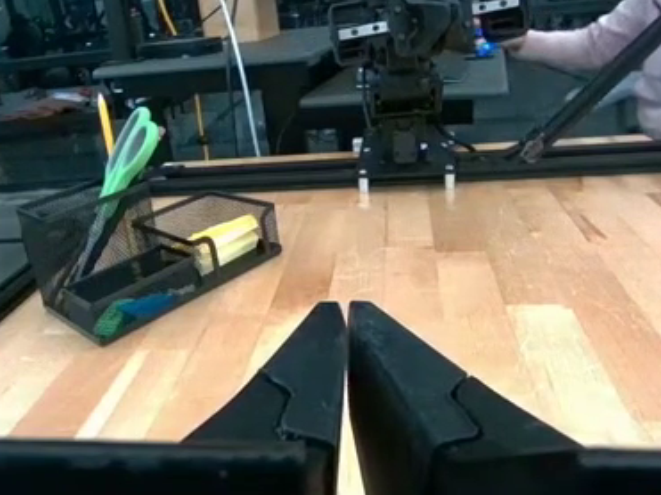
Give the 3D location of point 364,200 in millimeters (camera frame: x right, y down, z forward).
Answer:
(40, -58, 703)

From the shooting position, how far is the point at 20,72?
3323 mm

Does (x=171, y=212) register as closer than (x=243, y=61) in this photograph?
Yes

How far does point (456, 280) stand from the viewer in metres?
0.502

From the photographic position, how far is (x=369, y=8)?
1.800ft

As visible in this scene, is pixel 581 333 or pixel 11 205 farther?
pixel 11 205

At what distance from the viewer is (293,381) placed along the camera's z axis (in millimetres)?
71

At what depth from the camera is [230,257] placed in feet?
1.800

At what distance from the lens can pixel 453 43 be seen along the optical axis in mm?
520

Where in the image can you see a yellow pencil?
[104, 121]

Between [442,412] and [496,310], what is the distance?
40.7 cm

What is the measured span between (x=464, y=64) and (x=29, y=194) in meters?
3.313

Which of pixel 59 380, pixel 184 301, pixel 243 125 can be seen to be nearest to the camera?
pixel 59 380

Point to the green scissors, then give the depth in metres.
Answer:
(129,152), 0.493 metres

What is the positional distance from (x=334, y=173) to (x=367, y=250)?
8.66 inches

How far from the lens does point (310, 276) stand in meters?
0.530

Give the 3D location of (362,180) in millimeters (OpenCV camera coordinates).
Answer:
(40, -85, 735)

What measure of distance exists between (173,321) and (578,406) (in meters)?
0.305

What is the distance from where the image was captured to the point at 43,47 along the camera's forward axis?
3.304 m
